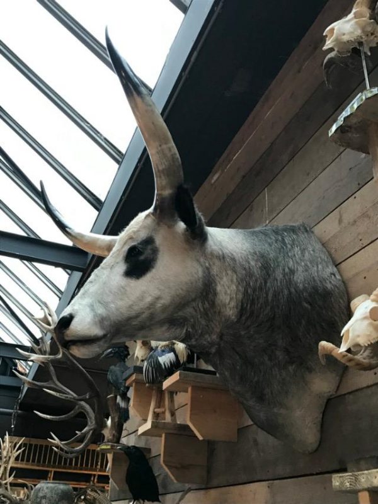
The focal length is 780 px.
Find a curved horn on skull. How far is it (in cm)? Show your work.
Position in the image: (150, 131)
Edge pixels: (107, 29), (171, 201)
Apparent size = sqrt((171 - 107)^2 + (201 - 29)^2) = 184 px
True size: about 55.0 cm
Distance = focal length * true size / apparent size = 780 * 55.0 / 184 = 233.2 cm
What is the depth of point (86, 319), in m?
2.297
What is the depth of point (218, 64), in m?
2.953
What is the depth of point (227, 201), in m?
3.404
